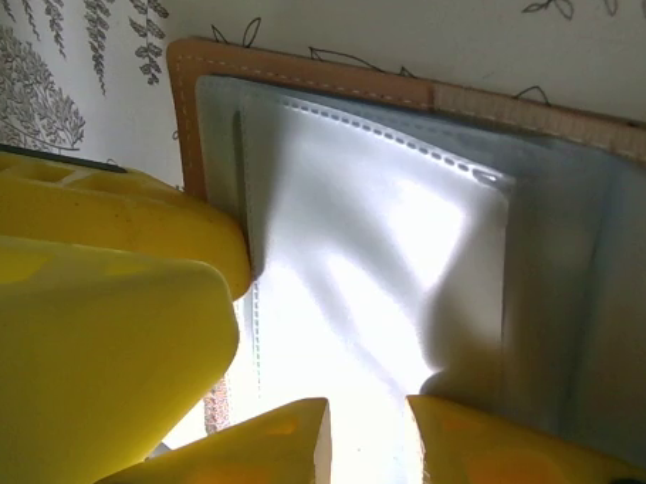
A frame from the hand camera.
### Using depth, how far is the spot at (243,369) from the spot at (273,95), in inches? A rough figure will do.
Roughly 3 inches.

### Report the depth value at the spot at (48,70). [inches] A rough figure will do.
Roughly 6 inches.

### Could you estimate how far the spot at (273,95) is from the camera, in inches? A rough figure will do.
Roughly 4 inches.

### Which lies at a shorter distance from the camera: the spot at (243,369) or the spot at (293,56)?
The spot at (293,56).

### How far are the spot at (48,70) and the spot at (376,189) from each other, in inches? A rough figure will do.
Roughly 5 inches.

